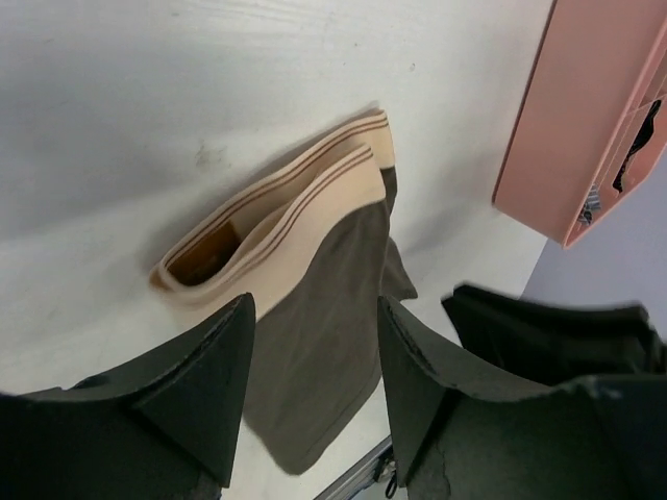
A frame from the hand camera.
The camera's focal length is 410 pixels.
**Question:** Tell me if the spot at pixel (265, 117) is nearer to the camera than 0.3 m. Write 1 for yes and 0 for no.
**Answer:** 1

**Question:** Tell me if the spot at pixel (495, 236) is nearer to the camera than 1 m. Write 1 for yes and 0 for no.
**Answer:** 1

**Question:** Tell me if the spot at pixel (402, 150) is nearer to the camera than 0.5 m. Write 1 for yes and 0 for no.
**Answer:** 1

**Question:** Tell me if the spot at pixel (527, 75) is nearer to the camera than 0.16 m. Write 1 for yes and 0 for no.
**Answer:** 0

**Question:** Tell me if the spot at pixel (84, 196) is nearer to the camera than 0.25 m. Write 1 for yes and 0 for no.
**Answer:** 1

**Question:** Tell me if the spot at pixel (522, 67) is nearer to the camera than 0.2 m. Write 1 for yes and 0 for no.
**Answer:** 0

